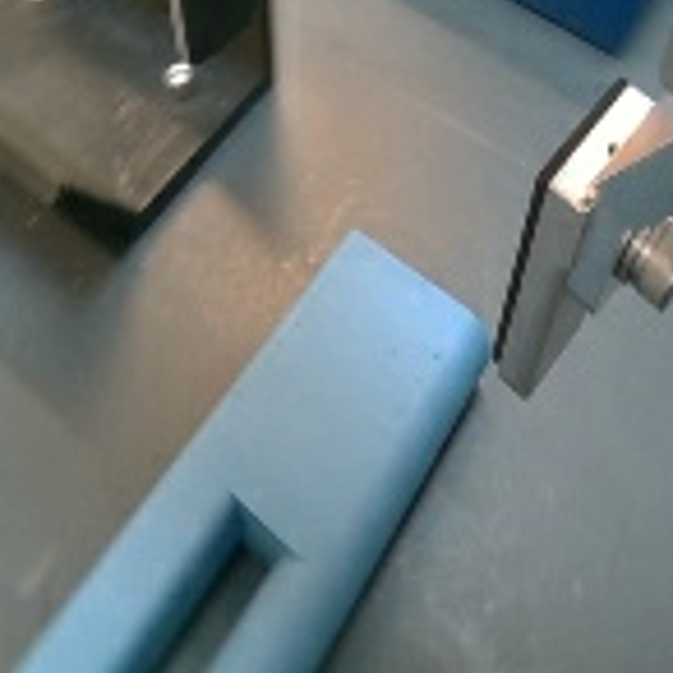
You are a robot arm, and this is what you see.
**Could you estimate how far the fixture at pixel [48, 85] is from the camera?**
about 273 millimetres

**is the camera less than 300 millimetres away from the point at [357, 417]**
yes

**What distance is the point at [39, 306] from the camera at?**
about 233 millimetres

**Any idea how far the fixture at pixel [48, 85] is from the point at [39, 306]?**
about 78 millimetres

**How distant is the point at [168, 661] from the point at [357, 417]?**
about 67 millimetres

